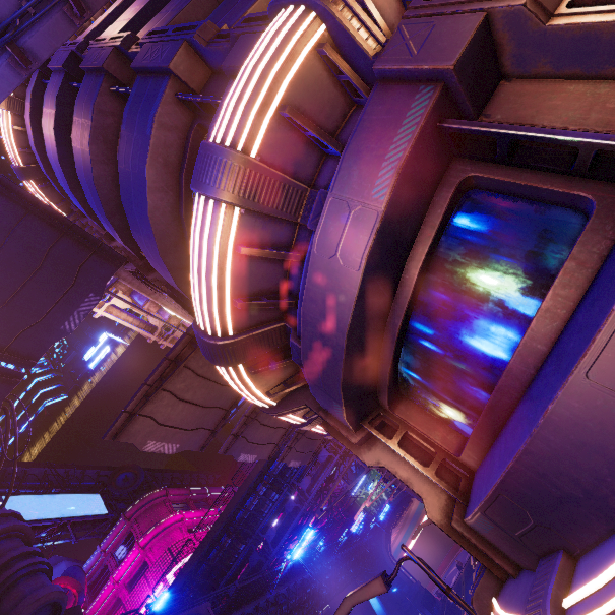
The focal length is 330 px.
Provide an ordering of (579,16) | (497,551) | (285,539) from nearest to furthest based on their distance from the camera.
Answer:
1. (579,16)
2. (497,551)
3. (285,539)

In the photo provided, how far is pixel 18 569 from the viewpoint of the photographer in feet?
54.1

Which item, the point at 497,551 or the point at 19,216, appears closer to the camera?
the point at 497,551

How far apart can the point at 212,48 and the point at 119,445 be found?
9362 cm

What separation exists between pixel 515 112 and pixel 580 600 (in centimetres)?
360

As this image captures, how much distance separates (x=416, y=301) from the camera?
352cm

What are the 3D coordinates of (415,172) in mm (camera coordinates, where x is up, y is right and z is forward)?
(1192, 946, 2858)

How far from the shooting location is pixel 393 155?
2.80m

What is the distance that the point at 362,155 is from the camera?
2.98m

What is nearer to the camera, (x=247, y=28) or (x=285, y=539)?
(x=247, y=28)

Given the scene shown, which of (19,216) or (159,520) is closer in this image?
(19,216)

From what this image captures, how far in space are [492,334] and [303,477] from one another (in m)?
30.3

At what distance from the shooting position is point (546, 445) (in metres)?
2.33

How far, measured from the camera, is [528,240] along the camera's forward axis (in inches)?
111

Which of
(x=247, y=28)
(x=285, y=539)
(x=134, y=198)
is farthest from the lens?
(x=285, y=539)

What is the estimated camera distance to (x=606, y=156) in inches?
93.8

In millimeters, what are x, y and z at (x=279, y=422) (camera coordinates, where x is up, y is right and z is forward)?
(-5271, -1322, 15017)

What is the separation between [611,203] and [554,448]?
1803 millimetres

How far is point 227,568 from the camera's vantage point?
28.3 metres

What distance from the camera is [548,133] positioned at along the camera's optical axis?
2.32 meters

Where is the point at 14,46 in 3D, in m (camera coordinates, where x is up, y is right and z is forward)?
(4.76, -5.34, 5.80)

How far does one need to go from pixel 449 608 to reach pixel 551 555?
57828 millimetres

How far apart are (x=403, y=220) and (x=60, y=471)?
6087 centimetres
